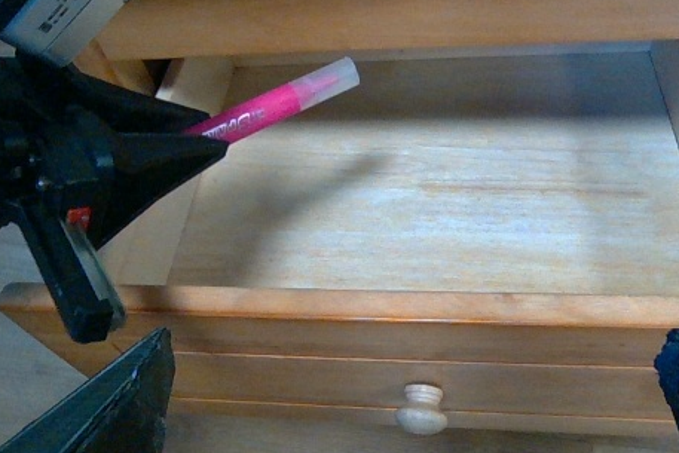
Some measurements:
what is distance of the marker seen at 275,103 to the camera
295 millimeters.

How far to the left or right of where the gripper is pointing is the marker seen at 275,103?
Left: 49 millimeters.

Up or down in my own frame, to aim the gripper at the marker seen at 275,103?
Down.

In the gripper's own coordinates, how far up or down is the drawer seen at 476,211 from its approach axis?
Down: 124 millimeters.

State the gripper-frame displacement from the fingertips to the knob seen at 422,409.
Right: 22 millimeters, then down: 145 millimeters, then forward: 113 millimeters.

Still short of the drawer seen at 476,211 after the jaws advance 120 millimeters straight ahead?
Yes.

